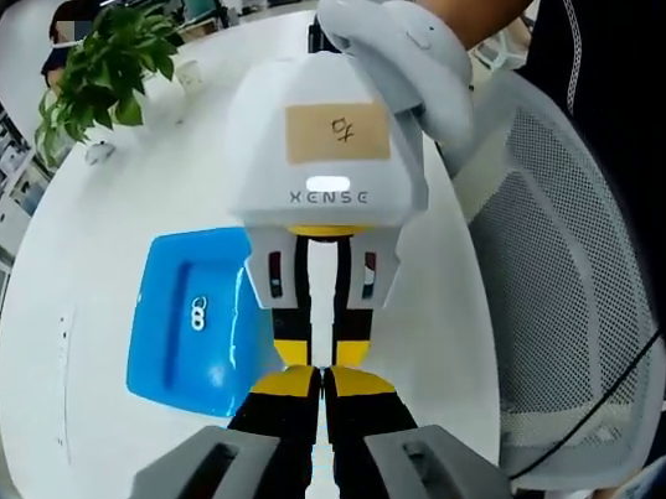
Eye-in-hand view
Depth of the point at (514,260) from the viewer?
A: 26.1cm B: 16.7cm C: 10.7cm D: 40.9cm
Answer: A
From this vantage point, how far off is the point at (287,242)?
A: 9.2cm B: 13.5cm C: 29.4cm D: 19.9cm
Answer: B
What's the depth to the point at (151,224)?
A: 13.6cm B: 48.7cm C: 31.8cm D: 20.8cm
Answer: C
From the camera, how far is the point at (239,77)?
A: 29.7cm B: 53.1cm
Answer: B
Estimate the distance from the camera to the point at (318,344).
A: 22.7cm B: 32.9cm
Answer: A
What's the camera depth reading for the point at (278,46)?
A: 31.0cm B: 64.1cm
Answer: B
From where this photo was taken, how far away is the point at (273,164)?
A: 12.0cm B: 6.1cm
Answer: B
